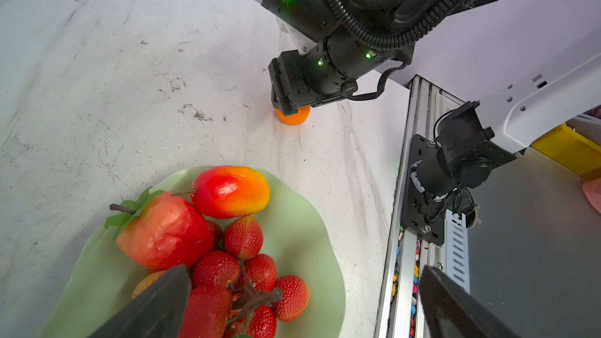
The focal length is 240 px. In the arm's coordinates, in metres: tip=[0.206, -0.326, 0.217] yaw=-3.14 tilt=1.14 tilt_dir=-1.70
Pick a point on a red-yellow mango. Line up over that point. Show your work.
Red-yellow mango: pixel (231, 191)
Where the gripper would land: (275, 303)
Error right in the picture ≈ -0.040 m
Error up in the picture ≈ 0.082 m
Picture right, in the arm's axes = (cos(yaw), sin(yaw)) = (cos(-3.14), sin(-3.14)) = (-1.000, -0.002)
Picture up, in the arm's axes = (-sin(yaw), cos(yaw)) = (0.002, -1.000)
Move = error right × picture right + error up × picture up = -0.040 × (-1.000, -0.002) + 0.082 × (0.002, -1.000) = (0.040, -0.082) m
New position = tip + move = (0.206, -0.326) + (0.040, -0.082) = (0.246, -0.408) m
Distance to move = √(0.040² + (-0.082)²) = 0.091 m
Lined up before moving (within 0.02 m)? 0.091 ≥ 0.02, so no
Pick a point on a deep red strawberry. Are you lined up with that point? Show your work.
Deep red strawberry: pixel (201, 318)
Where the gripper would land: (275, 303)
Error right in the picture ≈ -0.043 m
Error up in the picture ≈ -0.006 m
Picture right, in the arm's axes = (cos(yaw), sin(yaw)) = (cos(-3.14), sin(-3.14)) = (-1.000, -0.002)
Picture up, in the arm's axes = (-sin(yaw), cos(yaw)) = (0.002, -1.000)
Move = error right × picture right + error up × picture up = -0.043 × (-1.000, -0.002) + (-0.006) × (0.002, -1.000) = (0.043, 0.006) m
New position = tip + move = (0.206, -0.326) + (0.043, 0.006) = (0.249, -0.320) m
Distance to move = √(0.043² + 0.006²) = 0.043 m
Lined up (within 0.02 m)? 0.043 ≥ 0.02, so no
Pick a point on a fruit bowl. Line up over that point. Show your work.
Fruit bowl: pixel (303, 217)
Where the gripper would land: (275, 303)
Error right in the picture ≈ 0.039 m
Error up in the picture ≈ 0.085 m
Picture right, in the arm's axes = (cos(yaw), sin(yaw)) = (cos(-3.14), sin(-3.14)) = (-1.000, -0.002)
Picture up, in the arm's axes = (-sin(yaw), cos(yaw)) = (0.002, -1.000)
Move = error right × picture right + error up × picture up = 0.039 × (-1.000, -0.002) + 0.085 × (0.002, -1.000) = (-0.039, -0.085) m
New position = tip + move = (0.206, -0.326) + (-0.039, -0.085) = (0.167, -0.411) m
Distance to move = √((-0.039)² + (-0.085)²) = 0.094 m
Lined up before moving (within 0.02 m)? 0.094 ≥ 0.02, so no
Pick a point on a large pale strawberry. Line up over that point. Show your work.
Large pale strawberry: pixel (166, 231)
Where the gripper would land: (275, 303)
Error right in the picture ≈ -0.083 m
Error up in the picture ≈ 0.047 m
Picture right, in the arm's axes = (cos(yaw), sin(yaw)) = (cos(-3.14), sin(-3.14)) = (-1.000, -0.002)
Picture up, in the arm's axes = (-sin(yaw), cos(yaw)) = (0.002, -1.000)
Move = error right × picture right + error up × picture up = -0.083 × (-1.000, -0.002) + 0.047 × (0.002, -1.000) = (0.083, -0.047) m
New position = tip + move = (0.206, -0.326) + (0.083, -0.047) = (0.289, -0.373) m
Distance to move = √(0.083² + (-0.047)²) = 0.095 m
Lined up before moving (within 0.02 m)? 0.095 ≥ 0.02, so no
